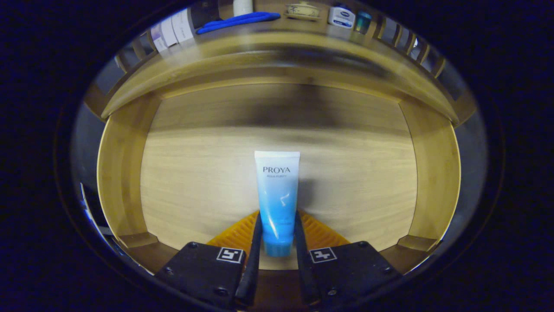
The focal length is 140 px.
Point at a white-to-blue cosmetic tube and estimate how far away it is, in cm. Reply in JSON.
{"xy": [278, 164], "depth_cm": 10.6}
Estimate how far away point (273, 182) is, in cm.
10.8
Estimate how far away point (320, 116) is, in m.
0.178
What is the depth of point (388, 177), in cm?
15.8
